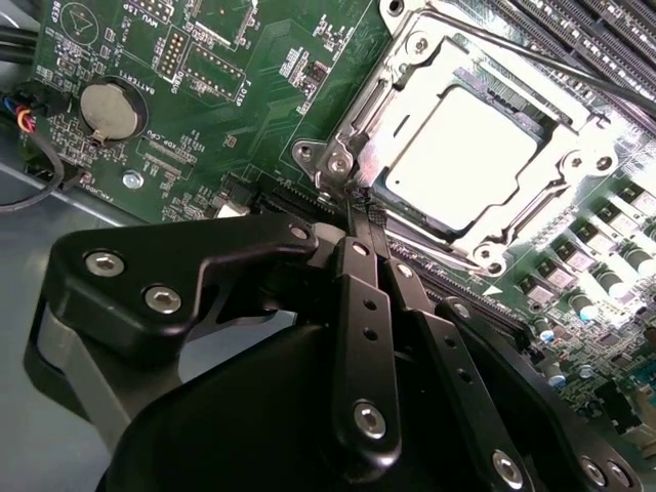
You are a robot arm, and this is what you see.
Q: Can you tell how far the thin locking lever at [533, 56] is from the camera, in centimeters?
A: 13
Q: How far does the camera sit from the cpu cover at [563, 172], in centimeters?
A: 14
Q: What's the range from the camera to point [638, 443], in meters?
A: 0.19
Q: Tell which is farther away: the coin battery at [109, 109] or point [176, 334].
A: coin battery at [109, 109]
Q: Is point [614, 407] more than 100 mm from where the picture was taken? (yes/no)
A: yes
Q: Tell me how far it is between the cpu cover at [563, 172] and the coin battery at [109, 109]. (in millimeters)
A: 162
